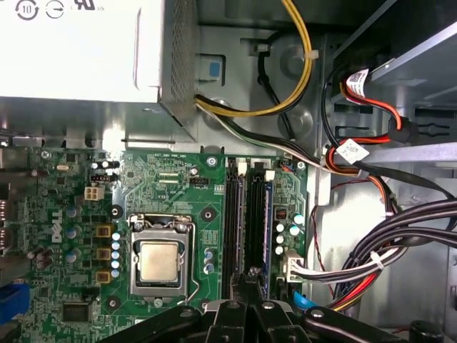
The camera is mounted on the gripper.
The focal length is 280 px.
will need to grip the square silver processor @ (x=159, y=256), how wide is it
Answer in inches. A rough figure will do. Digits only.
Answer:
1
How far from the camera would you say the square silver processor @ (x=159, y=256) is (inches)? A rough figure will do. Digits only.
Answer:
9
